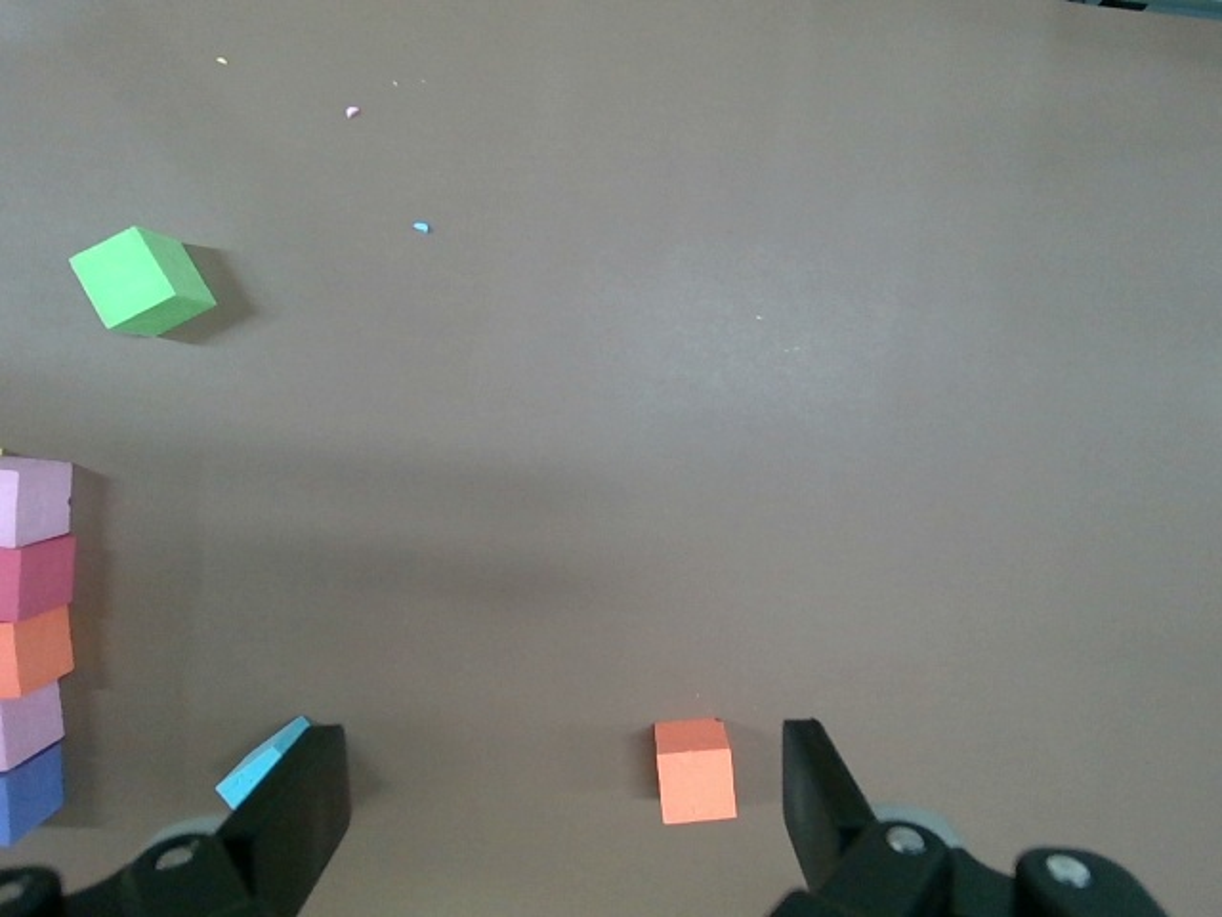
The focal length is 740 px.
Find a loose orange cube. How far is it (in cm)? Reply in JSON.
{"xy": [697, 770], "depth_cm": 58.8}
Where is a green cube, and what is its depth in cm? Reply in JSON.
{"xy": [140, 281], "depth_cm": 55.2}
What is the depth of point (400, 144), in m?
0.60
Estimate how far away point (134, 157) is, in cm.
60.4
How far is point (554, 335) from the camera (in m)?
0.62
